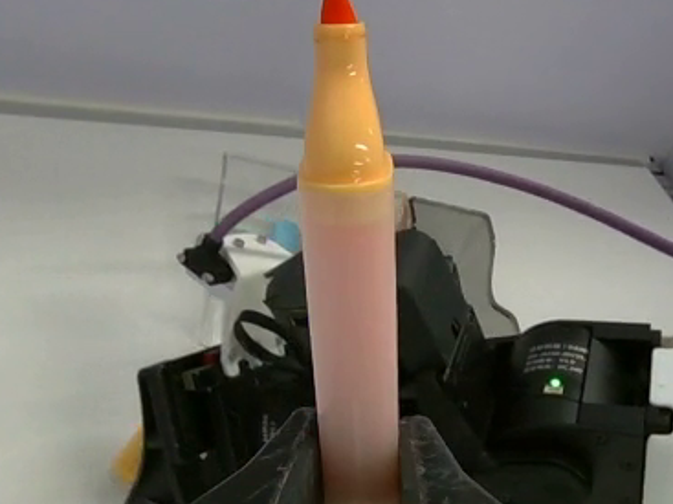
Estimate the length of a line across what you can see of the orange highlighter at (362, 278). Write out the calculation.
Actual size: about 1.3 cm
Endpoints: (306, 281), (394, 277)
Apparent size = sqrt((394 - 306)^2 + (281 - 277)^2) = 88 px
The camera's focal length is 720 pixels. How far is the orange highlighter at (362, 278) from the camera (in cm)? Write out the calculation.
Depth = focal length * actual size / apparent size = 720 * 1.3 / 88 = 10.6 cm
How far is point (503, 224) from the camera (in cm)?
76.5
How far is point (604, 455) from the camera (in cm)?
27.2
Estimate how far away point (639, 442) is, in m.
0.263
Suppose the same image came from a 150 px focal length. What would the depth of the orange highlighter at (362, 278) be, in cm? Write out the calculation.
Depth = focal length * actual size / apparent size = 150 * 1.3 / 88 = 2.2 cm
